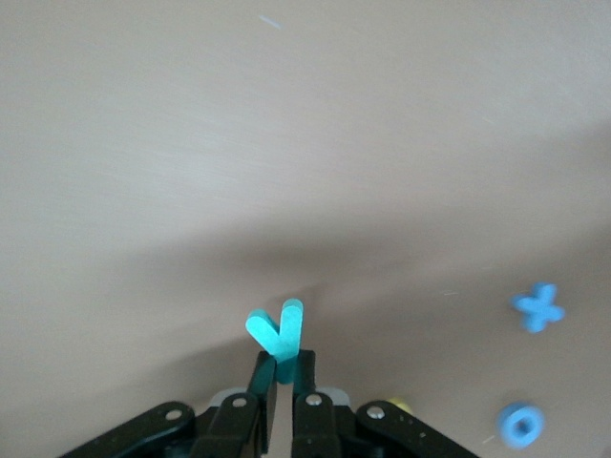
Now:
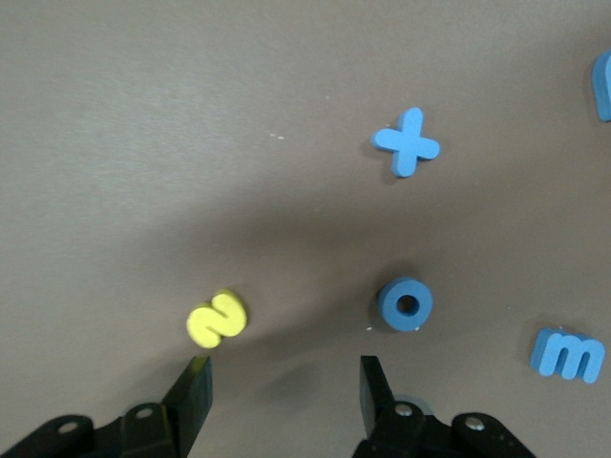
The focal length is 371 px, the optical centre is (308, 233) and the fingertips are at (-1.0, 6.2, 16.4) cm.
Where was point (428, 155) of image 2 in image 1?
[555, 317]
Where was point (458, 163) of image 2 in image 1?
[575, 324]
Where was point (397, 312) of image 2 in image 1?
[514, 431]
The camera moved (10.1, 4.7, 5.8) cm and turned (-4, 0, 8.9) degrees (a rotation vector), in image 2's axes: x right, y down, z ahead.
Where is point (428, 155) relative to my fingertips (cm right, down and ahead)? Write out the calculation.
Match in image 1: (555, 317)
Lens distortion: small
Without the rotation = (555, 317) rotated by (4, 0, -8.9) degrees = (561, 252)
Parallax in x = 561 - 428 = 133 px
Pixels from centre = 561 - 308 = 253 px
Depth = (focal length × move right - pixels from centre × move ahead) / parallax = (371 × 10.1 - 253 × 5.8) / 133 = (3747.1 - 1467.4) / 133 = 2279.7 / 133 = 17.1 cm
Right of the camera = (x - centre x) × depth / focal length = (428 - 308) × 17.1 / 371 = 5.5 cm
Down from the camera = (y - centre y) × depth / focal length = (155 - 233) × 17.1 / 371 = -3.6 cm
Offset = (right, down, depth) - fingertips = (5.5, -3.6, 17.1) - (-1.0, 6.2, 16.4) = (6.5, -9.8, 0.7) cm
Between the fingers? no
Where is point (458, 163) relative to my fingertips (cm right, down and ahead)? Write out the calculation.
Match in image 1: (575, 324)
Lens distortion: small
Without the rotation = (575, 324) rotated by (4, 0, -8.9) degrees = (581, 255)
Parallax in x = 581 - 458 = 123 px
Pixels from centre = 581 - 308 = 273 px
Depth = (focal length × move right - pixels from centre × move ahead) / parallax = (371 × 10.1 - 273 × 5.8) / 123 = (3747.1 - 1583.4) / 123 = 2163.7 / 123 = 17.6 cm
Right of the camera = (x - centre x) × depth / focal length = (458 - 308) × 17.6 / 371 = 7.1 cm
Down from the camera = (y - centre y) × depth / focal length = (163 - 233) × 17.6 / 371 = -3.3 cm
Offset = (right, down, depth) - fingertips = (7.1, -3.3, 17.6) - (-1.0, 6.2, 16.4) = (8.1, -9.5, 1.2) cm
Between the fingers? no
